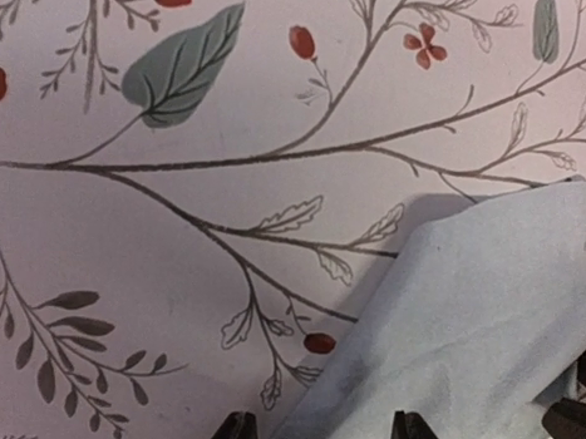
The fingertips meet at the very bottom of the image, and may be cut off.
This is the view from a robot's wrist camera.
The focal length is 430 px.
With respect to the fingers, the light blue cloth @ <476, 324> is located on the right.
The light blue cloth @ <476, 324> lies ahead of the gripper tips, along the gripper axis, by three centimetres.
